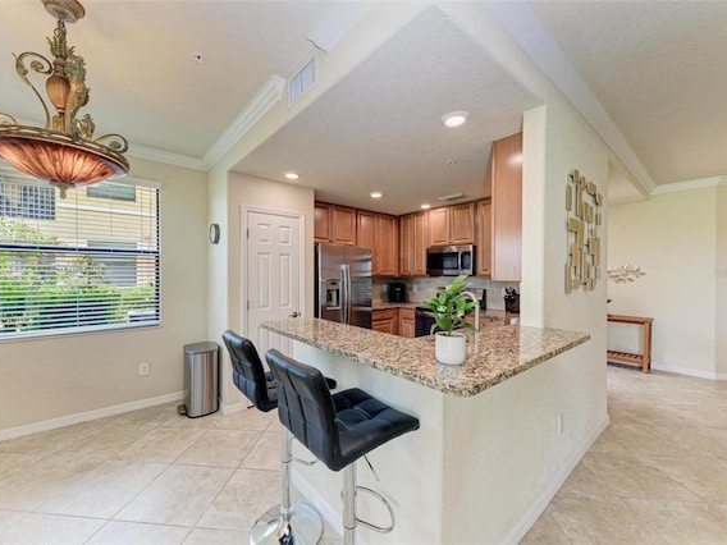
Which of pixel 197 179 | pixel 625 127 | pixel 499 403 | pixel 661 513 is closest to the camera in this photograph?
pixel 499 403

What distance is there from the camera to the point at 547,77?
1.89m

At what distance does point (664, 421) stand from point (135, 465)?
4.46 metres

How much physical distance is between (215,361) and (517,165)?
10.2 feet

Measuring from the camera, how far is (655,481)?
2212mm

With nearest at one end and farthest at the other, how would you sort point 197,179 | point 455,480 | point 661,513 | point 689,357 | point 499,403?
1. point 455,480
2. point 499,403
3. point 661,513
4. point 197,179
5. point 689,357

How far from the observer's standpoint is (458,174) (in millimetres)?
3183

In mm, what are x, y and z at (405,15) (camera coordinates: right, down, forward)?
(160, -1015, 1284)

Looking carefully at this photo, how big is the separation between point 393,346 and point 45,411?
3.26m

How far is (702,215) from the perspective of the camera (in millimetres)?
4379

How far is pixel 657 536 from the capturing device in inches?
69.4

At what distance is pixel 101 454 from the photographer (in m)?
2.35

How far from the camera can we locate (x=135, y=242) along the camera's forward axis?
3.15 m

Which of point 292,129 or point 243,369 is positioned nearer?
point 243,369

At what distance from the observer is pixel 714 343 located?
4296 mm

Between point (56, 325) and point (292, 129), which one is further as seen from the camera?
point (56, 325)

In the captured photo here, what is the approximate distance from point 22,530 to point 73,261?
6.75ft

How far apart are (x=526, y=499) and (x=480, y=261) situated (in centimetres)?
298

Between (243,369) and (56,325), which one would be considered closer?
(243,369)

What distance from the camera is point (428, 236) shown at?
491cm

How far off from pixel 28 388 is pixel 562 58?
4579 mm

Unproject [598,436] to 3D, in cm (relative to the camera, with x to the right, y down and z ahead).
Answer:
(192, 135, 275)

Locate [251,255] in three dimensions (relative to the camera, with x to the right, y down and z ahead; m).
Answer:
(-1.15, -0.18, 3.23)
